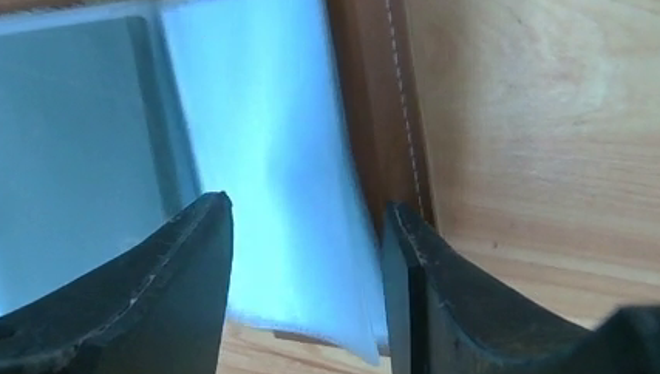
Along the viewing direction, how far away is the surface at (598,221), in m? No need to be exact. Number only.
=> 0.18
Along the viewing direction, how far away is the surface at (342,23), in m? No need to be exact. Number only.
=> 0.15
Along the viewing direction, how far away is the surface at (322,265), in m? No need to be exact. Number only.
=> 0.17
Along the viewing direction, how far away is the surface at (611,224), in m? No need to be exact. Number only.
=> 0.18
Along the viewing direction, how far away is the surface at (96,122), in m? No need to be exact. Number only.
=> 0.17
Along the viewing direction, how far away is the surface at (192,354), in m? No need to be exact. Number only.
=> 0.11
